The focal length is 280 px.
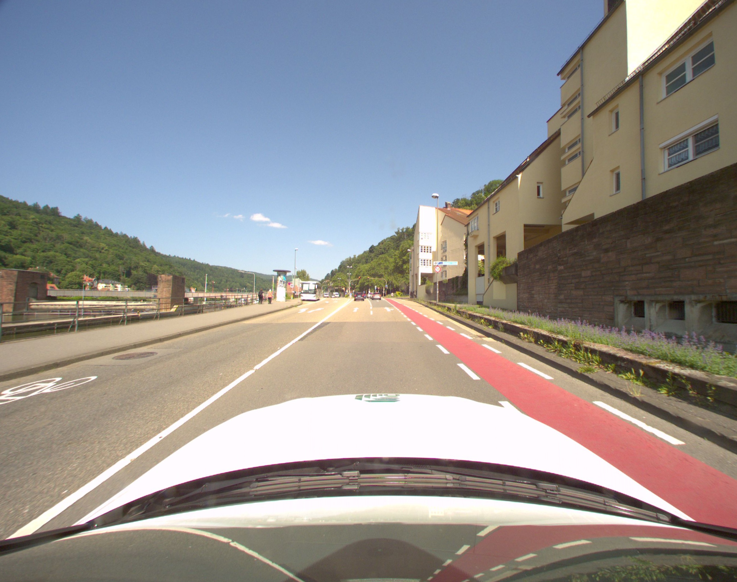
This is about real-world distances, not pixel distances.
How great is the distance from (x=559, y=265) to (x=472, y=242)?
16465 mm

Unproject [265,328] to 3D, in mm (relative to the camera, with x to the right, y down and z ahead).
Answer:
(-4764, 1691, 12093)

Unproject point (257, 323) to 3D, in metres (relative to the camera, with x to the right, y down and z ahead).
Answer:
(-5.94, 1.73, 14.16)

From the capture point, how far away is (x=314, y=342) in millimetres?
8384

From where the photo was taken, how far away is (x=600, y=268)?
31.4ft

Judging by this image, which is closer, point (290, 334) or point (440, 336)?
point (440, 336)

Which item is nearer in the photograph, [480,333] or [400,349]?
[400,349]

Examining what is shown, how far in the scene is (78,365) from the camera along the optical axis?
240 inches

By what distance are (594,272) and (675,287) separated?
2840 millimetres

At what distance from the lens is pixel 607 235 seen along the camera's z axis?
9.31 m

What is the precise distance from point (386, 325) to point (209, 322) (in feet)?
28.0

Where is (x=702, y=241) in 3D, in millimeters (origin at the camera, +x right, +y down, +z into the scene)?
(7697, -1104, 6457)

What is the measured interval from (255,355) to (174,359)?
1.88m

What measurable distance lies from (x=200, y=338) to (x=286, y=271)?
29.5 metres

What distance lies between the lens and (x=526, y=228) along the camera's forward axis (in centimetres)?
2173

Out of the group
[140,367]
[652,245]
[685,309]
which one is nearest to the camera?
[140,367]

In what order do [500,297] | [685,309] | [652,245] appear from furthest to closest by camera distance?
[500,297] → [652,245] → [685,309]

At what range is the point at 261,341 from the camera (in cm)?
878

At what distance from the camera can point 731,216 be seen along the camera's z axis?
5.94 meters

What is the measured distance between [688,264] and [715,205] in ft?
4.54

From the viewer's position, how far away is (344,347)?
7.47 meters

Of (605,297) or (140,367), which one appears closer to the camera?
(140,367)

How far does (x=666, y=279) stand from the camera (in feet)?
23.9
